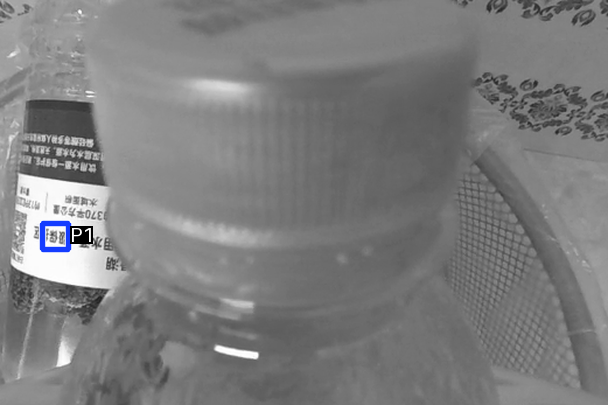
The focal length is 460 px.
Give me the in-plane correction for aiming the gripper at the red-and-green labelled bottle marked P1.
Left by 0.055 m, then up by 0.017 m
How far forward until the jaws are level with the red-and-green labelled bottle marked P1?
Roughly 0.029 m
